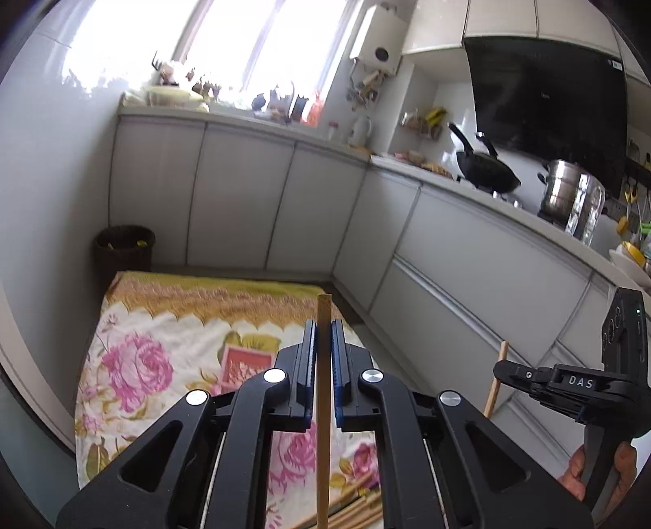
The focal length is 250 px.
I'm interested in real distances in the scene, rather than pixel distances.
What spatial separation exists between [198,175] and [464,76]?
1.630m

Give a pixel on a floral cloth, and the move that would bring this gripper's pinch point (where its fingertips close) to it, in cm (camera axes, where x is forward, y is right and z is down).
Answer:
[134,358], offset (20.2, -34.4, 13.1)

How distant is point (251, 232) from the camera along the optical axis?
1130 millimetres

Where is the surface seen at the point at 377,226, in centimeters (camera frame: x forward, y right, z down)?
(114.5, 24.0, -18.5)

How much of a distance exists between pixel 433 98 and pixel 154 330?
2.007 meters

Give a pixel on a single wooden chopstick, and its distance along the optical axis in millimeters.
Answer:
(324, 407), 117 millimeters

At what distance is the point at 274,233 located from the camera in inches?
46.66

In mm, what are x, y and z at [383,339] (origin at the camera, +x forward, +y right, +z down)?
(1102, 265, 333)

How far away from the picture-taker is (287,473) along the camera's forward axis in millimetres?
269

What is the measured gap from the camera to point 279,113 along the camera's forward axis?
4.188 ft

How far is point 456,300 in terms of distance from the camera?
2.535 ft

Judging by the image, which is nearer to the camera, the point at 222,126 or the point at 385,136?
the point at 222,126

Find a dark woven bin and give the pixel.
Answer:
(124,248)

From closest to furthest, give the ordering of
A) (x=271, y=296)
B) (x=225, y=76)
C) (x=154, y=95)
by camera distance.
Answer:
1. (x=271, y=296)
2. (x=154, y=95)
3. (x=225, y=76)

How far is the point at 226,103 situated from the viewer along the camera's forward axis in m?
1.226

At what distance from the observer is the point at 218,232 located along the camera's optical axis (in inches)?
41.44

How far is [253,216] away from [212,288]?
577mm

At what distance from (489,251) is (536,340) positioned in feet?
1.049

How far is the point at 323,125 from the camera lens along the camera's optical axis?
150.9cm

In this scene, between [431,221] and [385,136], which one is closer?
[431,221]
